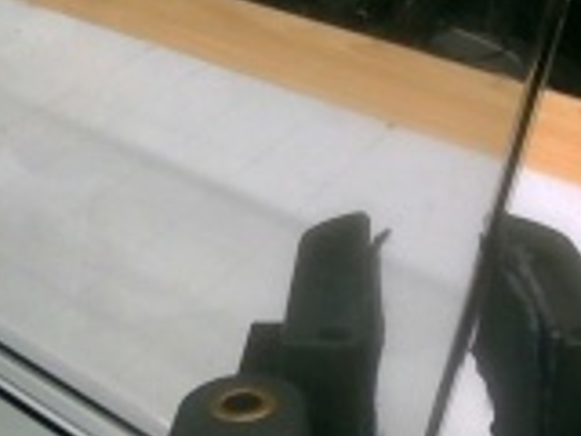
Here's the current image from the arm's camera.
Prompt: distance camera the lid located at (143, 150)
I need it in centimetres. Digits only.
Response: 12.5

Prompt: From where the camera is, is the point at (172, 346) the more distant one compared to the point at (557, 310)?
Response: yep

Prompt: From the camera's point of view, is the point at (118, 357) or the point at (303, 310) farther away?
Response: point at (118, 357)

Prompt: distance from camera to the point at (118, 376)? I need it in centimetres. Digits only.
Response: 14.5

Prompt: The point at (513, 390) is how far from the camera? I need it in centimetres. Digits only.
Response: 8.3

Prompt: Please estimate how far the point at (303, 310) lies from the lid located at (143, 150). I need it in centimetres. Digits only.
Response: 5.4

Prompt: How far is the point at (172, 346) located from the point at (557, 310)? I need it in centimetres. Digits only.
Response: 7.3

